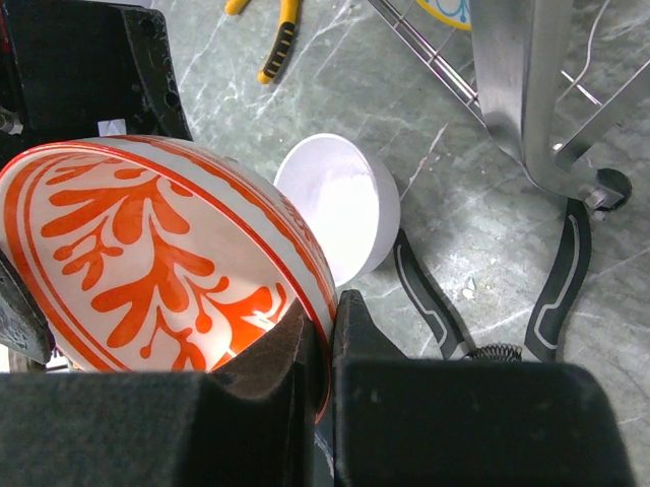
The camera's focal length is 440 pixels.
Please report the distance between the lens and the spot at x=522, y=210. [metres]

0.266

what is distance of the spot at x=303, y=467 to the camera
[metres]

0.066

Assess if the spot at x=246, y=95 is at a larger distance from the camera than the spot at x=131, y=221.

Yes.

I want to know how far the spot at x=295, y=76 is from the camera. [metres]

0.410

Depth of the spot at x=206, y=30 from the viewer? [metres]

0.515

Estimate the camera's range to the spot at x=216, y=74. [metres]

0.504

